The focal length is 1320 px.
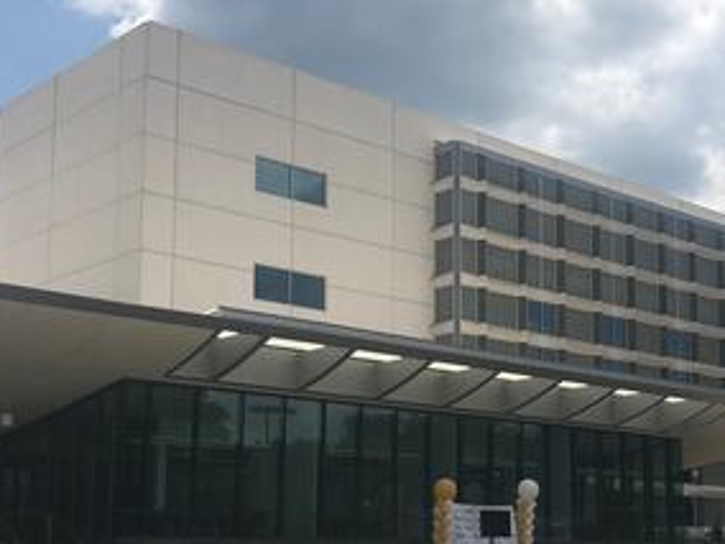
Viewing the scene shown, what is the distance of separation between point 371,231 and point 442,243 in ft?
17.7

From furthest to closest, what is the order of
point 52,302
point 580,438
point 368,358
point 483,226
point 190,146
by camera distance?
point 483,226 → point 190,146 → point 580,438 → point 368,358 → point 52,302

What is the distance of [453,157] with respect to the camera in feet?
211

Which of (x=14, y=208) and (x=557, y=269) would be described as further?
(x=557, y=269)

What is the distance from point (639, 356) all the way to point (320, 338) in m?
48.2

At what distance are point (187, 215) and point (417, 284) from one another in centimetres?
1358

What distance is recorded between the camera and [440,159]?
6426cm

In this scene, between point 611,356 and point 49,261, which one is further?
point 611,356

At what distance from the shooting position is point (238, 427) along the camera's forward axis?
34.7 metres

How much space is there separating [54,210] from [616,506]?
26.6 m

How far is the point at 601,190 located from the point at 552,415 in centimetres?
3849

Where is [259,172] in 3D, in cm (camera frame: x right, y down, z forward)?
(-413, -399, 5479)

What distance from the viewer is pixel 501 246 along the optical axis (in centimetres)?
6793

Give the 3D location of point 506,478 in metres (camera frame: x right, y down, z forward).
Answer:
(4.44, 6.38, 40.36)

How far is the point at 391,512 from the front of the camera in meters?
37.6

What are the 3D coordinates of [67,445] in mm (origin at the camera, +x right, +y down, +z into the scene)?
(-7793, 4629, 35743)

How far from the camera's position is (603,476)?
143 feet

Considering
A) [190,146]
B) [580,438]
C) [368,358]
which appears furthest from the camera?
[190,146]

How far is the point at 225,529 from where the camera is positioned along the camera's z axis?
34.1 meters

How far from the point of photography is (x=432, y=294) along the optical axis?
205ft

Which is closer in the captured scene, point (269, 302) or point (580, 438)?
point (580, 438)

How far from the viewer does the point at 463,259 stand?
64116 mm

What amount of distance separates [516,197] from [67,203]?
25160 millimetres
